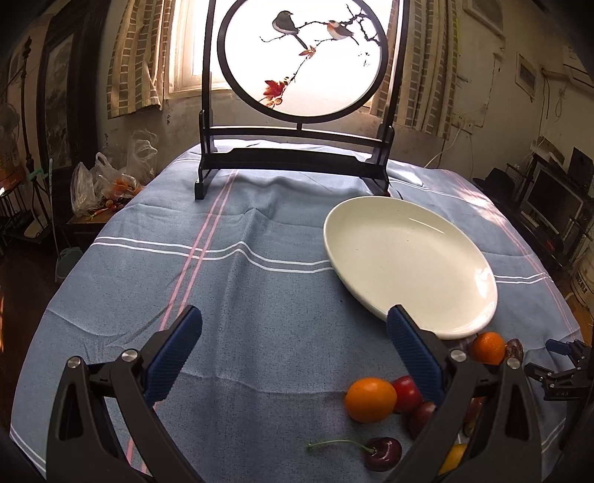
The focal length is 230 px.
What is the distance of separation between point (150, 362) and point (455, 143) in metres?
1.429

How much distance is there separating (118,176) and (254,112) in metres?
0.714

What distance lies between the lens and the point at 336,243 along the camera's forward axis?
10.54 inches

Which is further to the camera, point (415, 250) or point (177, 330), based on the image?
point (415, 250)

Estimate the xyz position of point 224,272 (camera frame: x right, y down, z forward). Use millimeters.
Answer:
(-70, 29, 222)

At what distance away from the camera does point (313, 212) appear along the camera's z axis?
35.7cm

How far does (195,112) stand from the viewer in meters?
0.921

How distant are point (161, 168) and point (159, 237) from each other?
104.3cm

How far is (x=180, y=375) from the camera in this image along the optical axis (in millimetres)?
145

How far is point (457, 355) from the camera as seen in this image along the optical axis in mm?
62

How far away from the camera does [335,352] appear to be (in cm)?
18.1

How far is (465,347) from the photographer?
18.1cm

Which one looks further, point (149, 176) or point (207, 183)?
point (149, 176)

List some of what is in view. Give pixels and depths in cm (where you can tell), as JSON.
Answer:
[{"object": "stemmed cherry", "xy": [382, 453]}, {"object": "round bird-painted screen", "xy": [301, 60], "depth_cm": 29.0}, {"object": "white oval plate", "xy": [408, 260], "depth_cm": 27.8}, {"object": "orange fruit", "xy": [370, 399], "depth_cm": 12.3}]

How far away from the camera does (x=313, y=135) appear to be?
380 millimetres

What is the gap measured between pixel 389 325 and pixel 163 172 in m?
0.488

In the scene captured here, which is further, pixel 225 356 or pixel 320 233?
pixel 320 233

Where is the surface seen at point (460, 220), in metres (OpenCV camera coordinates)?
(0.366, -0.052, 0.403)
